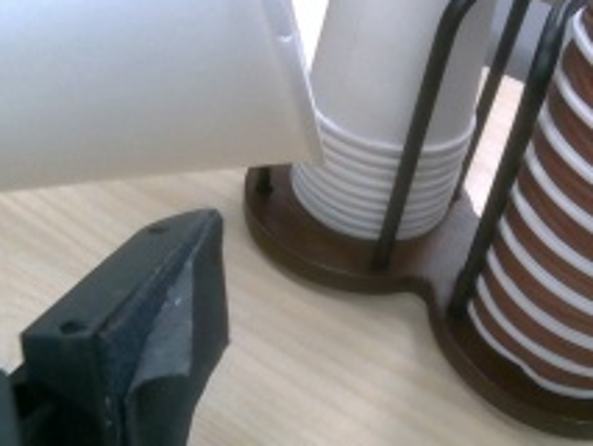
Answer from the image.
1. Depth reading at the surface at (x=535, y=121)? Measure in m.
0.171 m.
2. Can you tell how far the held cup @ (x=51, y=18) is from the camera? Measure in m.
0.115 m.
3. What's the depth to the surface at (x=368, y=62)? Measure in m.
0.213 m.
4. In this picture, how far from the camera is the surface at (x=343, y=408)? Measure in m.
0.215 m.
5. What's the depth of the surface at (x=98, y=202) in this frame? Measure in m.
0.281 m.
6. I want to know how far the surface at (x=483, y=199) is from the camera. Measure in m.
0.308 m.
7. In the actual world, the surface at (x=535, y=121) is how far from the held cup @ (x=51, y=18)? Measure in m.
0.127 m.
